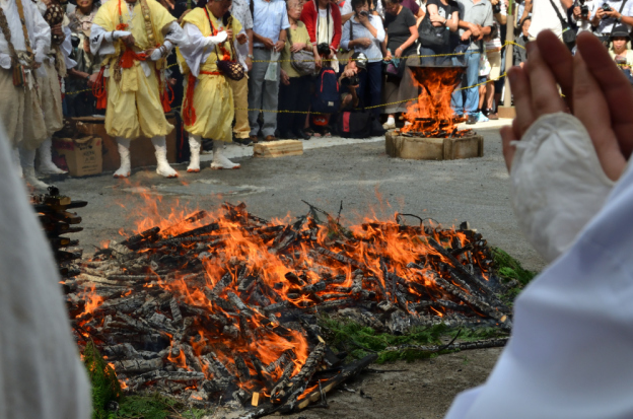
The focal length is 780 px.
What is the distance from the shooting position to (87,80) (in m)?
9.83

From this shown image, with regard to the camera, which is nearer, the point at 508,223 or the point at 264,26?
the point at 508,223

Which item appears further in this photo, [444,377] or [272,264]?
[272,264]

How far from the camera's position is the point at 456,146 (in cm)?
1031

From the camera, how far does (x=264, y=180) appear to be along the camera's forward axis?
28.9ft

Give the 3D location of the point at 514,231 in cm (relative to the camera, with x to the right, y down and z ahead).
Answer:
(166, 19, 648)

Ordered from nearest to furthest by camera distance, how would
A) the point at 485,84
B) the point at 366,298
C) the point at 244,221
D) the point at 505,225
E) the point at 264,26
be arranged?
the point at 366,298 < the point at 244,221 < the point at 505,225 < the point at 264,26 < the point at 485,84

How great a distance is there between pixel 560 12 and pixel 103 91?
8412 millimetres

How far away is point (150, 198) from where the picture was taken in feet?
25.4

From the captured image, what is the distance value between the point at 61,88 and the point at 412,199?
14.4ft

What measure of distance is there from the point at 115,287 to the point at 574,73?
12.8ft

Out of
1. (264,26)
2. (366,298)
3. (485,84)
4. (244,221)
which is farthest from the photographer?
(485,84)

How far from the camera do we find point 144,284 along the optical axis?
4684 mm

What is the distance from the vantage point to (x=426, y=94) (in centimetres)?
1083

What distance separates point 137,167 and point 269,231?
4603 millimetres

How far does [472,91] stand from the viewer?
14.4m

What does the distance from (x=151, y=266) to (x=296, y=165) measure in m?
4.94

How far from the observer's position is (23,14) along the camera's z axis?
7.98 meters

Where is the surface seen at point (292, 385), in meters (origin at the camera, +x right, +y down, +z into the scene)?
(-0.11, 0.81, 3.56)

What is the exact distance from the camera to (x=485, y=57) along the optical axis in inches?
563

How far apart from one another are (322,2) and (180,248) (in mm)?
7581

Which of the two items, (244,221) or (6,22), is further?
(6,22)

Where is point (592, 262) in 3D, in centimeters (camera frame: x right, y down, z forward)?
(27, 5, 75)
